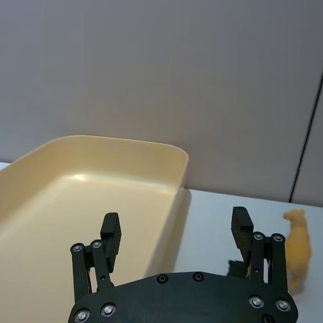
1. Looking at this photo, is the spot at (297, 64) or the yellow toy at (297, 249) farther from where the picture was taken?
The spot at (297, 64).
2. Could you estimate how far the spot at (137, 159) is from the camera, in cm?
About 47.7 cm.
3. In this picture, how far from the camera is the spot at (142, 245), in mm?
About 365 mm.
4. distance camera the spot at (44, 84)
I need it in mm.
About 470 mm.
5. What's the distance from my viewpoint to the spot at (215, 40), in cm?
About 37.9 cm.
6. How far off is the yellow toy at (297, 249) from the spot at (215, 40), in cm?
About 29.7 cm.
